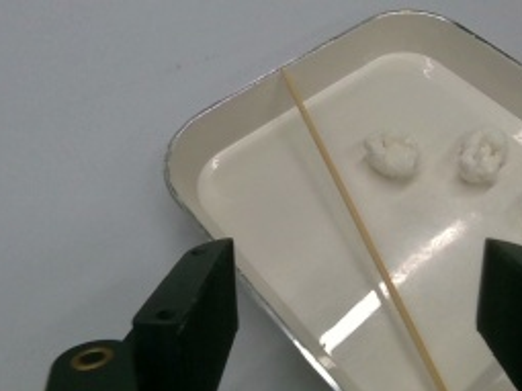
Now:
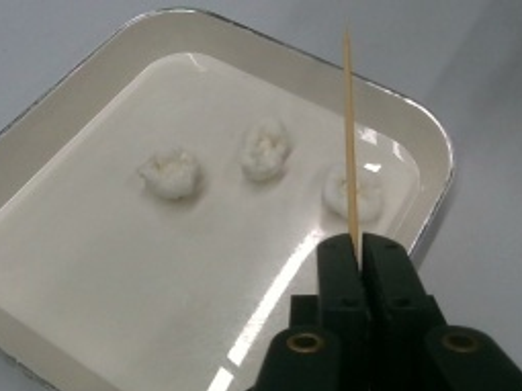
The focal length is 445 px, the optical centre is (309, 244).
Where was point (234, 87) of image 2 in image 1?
[457, 94]
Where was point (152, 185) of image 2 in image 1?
[375, 158]
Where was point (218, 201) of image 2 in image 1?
[426, 190]
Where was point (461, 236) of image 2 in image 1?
out of view
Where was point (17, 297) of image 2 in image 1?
[233, 221]
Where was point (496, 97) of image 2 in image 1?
out of view
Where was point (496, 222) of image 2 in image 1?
out of view
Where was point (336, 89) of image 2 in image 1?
out of view
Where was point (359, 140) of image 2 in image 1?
out of view
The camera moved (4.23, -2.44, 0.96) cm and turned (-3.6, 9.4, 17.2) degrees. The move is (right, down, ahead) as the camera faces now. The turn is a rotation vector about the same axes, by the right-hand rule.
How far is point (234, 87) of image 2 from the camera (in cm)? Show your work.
Same point in image 1: (457, 94)
Lens distortion: small
With the camera's turn undone = (457, 94) rotated by (3.6, -9.4, -17.2) degrees = (329, 41)
Parallax in x = 329 - 234 = 95 px
Pixels from centre = 329 - 309 = 20 px
Depth = (focal length * move right - pixels from centre * move ahead) / parallax = (445 * 4.23 - 20 * 0.96) / 95 = (1882.35 - 19.2) / 95 = 1863.15 / 95 = 19.6 cm
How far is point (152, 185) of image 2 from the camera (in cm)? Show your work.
Same point in image 1: (375, 158)
Lens distortion: small
With the camera's turn undone = (375, 158) rotated by (3.6, -9.4, -17.2) degrees = (270, 125)
Parallax in x = 270 - 152 = 118 px
Pixels from centre = 270 - 309 = -39 px
Depth = (focal length * move right - pixels from centre * move ahead) / parallax = (445 * 4.23 - (-39) * 0.96) / 118 = (1882.35 - (-37.44)) / 118 = 1919.79 / 118 = 16.3 cm
